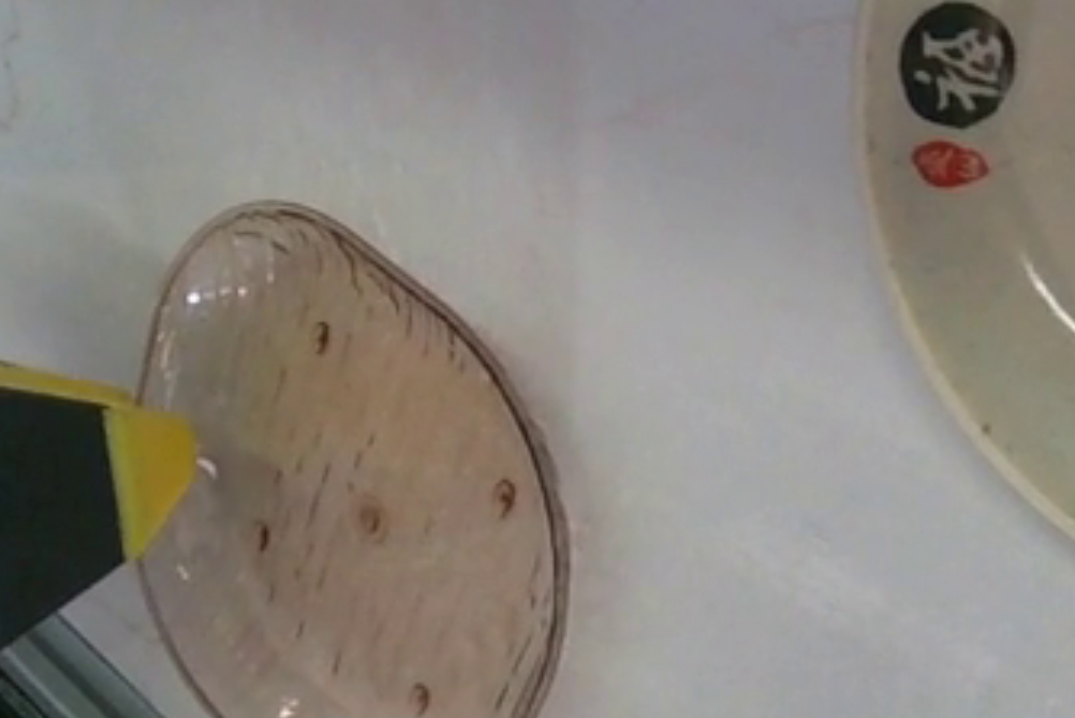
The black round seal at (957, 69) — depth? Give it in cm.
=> 18.7cm
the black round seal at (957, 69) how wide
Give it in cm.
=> 1.7cm
